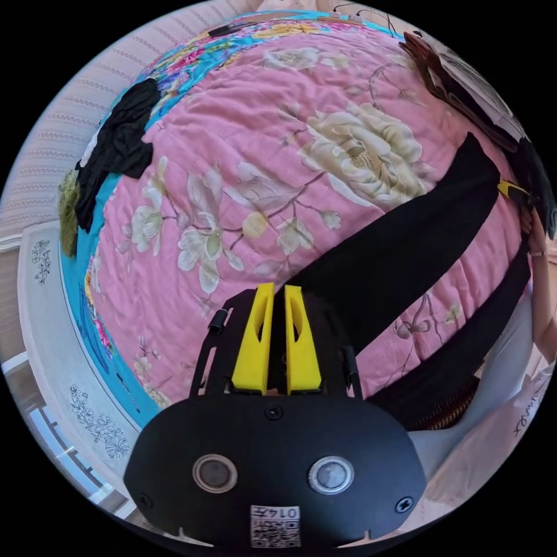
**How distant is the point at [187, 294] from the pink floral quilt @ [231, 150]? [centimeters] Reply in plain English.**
The actual distance between the pink floral quilt @ [231, 150] and the point at [187, 294] is close to 25.0 centimetres.

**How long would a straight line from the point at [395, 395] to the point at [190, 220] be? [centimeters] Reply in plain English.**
The direct distance between the point at [395, 395] and the point at [190, 220] works out to 47.1 centimetres.

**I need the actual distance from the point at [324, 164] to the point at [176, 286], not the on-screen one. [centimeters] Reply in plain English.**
The Euclidean distance from the point at [324, 164] to the point at [176, 286] measures 31.0 centimetres.

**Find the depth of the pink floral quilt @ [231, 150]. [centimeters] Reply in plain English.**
The pink floral quilt @ [231, 150] sits 19.8 centimetres from the camera.

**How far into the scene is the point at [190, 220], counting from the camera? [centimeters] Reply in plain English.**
The depth of the point at [190, 220] is 23.8 centimetres.

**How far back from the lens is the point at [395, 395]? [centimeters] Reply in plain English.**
Measured from the camera, the point at [395, 395] is 20.7 centimetres away.

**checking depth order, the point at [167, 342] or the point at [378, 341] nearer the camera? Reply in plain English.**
Of the two, the point at [167, 342] and the point at [378, 341], the one nearest the camera is the point at [378, 341].

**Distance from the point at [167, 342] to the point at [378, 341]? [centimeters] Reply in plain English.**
Measured in 3D, the distance from the point at [378, 341] to the point at [167, 342] is 39.6 centimetres.

